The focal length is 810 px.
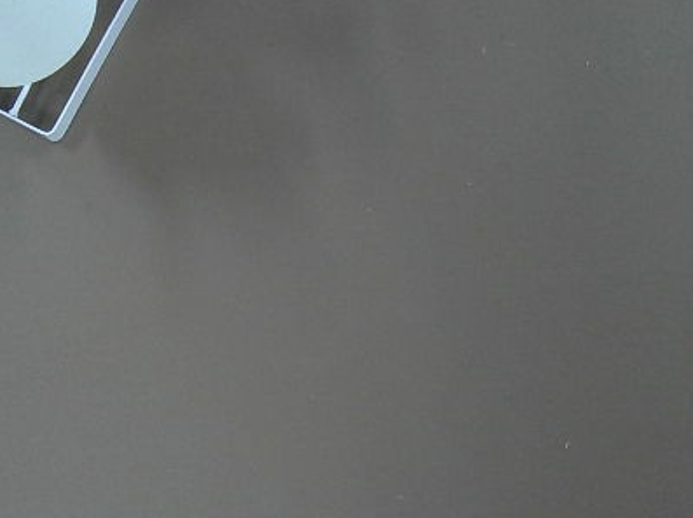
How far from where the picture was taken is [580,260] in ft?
1.45

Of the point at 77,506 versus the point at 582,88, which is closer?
the point at 77,506

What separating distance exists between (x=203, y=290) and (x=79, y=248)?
7.2 cm

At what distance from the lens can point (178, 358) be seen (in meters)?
0.43

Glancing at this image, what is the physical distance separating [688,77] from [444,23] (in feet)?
0.43

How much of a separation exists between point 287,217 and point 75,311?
0.12 m

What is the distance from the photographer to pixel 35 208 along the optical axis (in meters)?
0.43

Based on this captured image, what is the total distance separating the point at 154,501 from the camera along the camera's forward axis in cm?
41.8

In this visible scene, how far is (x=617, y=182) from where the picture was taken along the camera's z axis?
1.463ft

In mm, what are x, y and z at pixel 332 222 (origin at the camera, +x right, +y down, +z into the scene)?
(-8, -20, 437)

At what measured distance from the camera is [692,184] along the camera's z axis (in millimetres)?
448

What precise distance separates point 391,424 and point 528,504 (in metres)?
0.08

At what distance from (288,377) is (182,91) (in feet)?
0.55

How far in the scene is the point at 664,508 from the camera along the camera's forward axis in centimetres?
43.1

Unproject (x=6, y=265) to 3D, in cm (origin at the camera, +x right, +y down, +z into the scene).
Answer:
(-18.5, 0.4, 42.6)

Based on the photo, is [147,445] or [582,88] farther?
[582,88]

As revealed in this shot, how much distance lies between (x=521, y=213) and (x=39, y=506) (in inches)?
11.77

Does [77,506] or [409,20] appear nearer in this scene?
[77,506]

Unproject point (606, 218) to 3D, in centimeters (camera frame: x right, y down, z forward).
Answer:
(13.6, -2.1, 44.4)

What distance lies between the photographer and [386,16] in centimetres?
44.9

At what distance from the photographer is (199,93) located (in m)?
0.44
